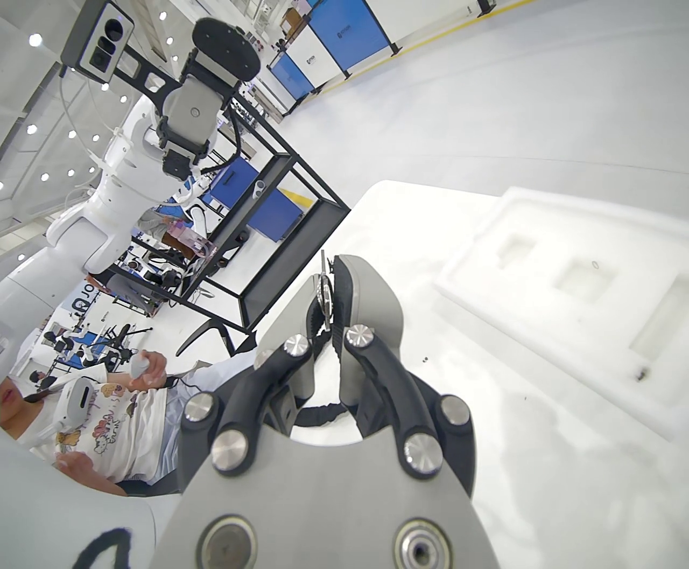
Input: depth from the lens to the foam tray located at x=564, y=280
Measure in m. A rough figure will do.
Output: 0.30 m
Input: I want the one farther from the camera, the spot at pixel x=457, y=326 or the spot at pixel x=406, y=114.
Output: the spot at pixel x=406, y=114
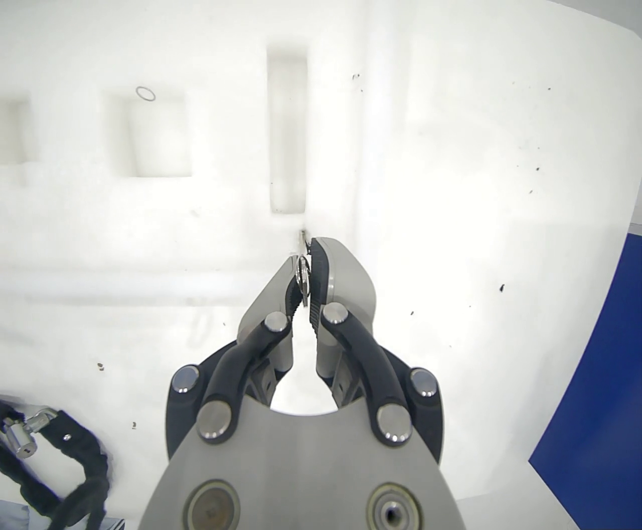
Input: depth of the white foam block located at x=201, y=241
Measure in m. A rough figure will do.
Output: 0.17 m
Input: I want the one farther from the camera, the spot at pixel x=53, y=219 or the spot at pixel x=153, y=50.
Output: the spot at pixel x=53, y=219
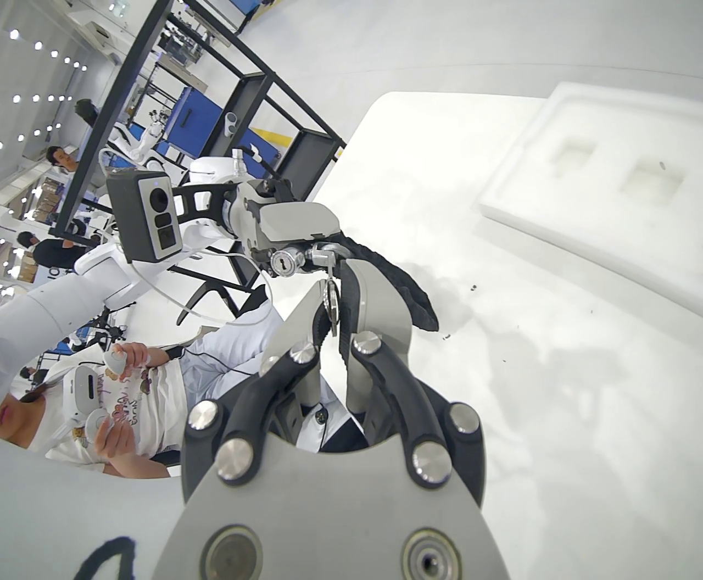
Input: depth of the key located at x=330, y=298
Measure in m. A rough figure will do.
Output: 0.12 m
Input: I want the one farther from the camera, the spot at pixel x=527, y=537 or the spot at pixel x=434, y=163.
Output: the spot at pixel x=434, y=163
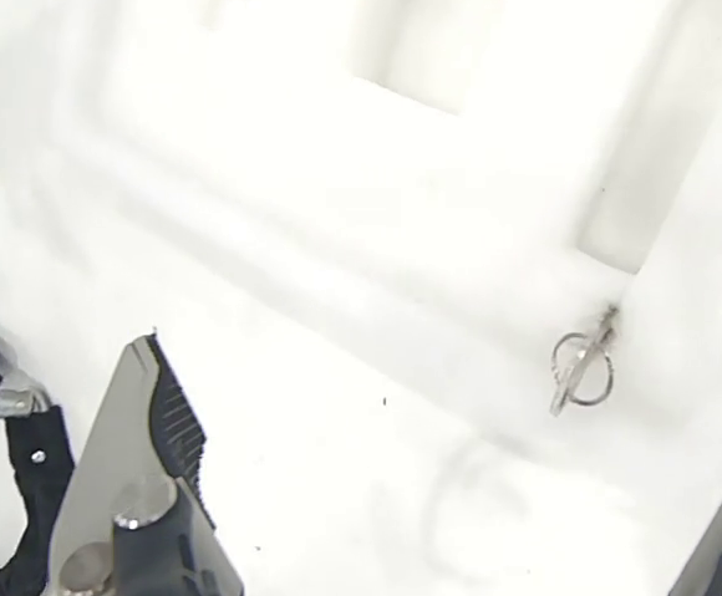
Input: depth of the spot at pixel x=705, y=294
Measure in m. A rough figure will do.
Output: 0.15 m
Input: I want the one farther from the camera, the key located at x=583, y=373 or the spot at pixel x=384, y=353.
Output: the spot at pixel x=384, y=353
